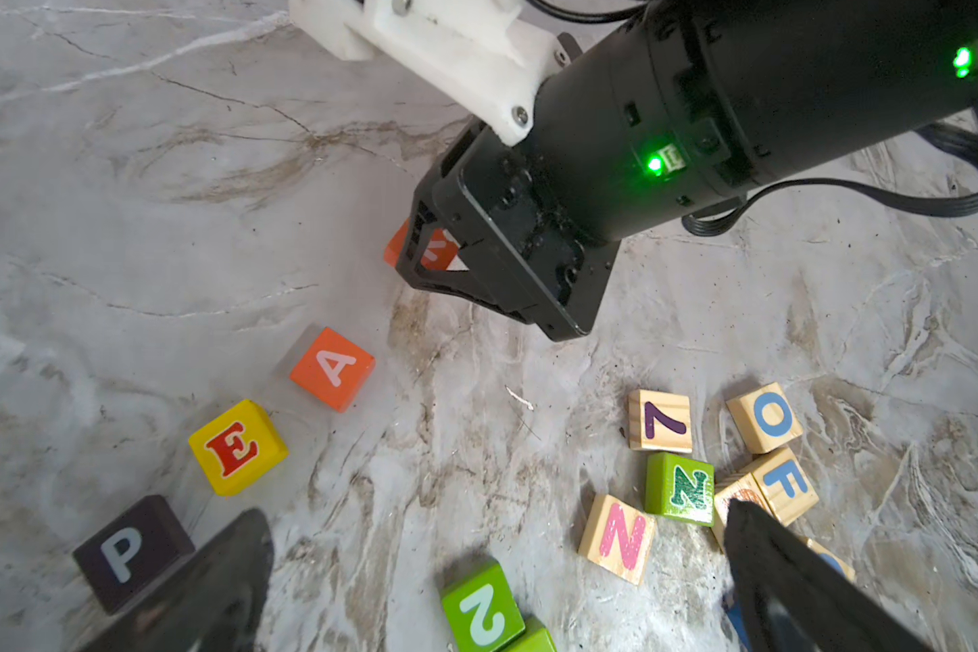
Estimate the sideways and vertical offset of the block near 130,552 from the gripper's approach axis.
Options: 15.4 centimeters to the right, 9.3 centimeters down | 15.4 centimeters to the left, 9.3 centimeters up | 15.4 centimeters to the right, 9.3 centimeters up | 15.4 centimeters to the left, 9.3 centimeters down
15.4 centimeters to the left, 9.3 centimeters down
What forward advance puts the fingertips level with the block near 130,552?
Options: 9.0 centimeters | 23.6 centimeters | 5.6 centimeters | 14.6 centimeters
5.6 centimeters
